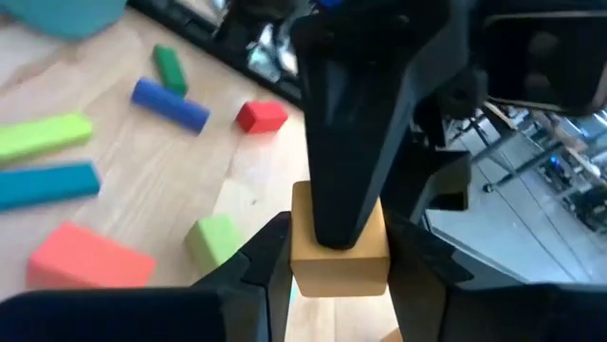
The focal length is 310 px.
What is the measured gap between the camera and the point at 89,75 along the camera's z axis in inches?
11.51

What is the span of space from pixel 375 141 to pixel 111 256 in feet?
0.583

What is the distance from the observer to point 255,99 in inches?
17.13

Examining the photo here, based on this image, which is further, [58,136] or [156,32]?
[156,32]

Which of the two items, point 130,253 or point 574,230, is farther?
point 574,230

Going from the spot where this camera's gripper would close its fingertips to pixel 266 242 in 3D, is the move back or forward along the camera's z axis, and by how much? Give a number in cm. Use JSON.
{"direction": "back", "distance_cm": 2.9}

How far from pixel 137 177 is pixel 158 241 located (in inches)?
2.40

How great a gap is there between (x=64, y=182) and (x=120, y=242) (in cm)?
5.6

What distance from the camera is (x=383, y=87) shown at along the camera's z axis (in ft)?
0.314

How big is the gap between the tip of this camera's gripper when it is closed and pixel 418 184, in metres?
0.044

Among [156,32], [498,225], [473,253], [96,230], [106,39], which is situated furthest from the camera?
[498,225]

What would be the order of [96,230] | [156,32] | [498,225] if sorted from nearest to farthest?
[96,230], [156,32], [498,225]

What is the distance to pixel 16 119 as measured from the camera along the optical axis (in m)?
0.229

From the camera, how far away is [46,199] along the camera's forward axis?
0.203 metres

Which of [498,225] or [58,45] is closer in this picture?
[58,45]

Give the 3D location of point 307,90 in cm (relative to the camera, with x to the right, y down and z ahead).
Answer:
(0.1, -2.8, 10.6)

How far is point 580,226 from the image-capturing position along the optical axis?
3996 mm

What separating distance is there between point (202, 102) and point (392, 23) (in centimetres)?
30.8

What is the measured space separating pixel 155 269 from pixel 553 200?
516.0 centimetres

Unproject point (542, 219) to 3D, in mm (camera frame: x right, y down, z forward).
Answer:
(3125, 609, 4001)

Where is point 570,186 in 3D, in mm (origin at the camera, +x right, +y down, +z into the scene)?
(3385, 168, 3884)

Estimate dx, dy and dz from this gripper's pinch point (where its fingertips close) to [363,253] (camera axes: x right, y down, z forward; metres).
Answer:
(0.006, 0.004, -0.021)

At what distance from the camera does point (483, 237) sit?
2.728 metres

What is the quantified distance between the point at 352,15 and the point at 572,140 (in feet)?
12.380

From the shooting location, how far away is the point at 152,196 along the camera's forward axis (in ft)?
0.843

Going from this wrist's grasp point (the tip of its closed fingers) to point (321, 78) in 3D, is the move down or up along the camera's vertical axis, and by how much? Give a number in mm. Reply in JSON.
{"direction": "up", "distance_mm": 51}

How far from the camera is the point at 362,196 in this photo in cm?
8.7
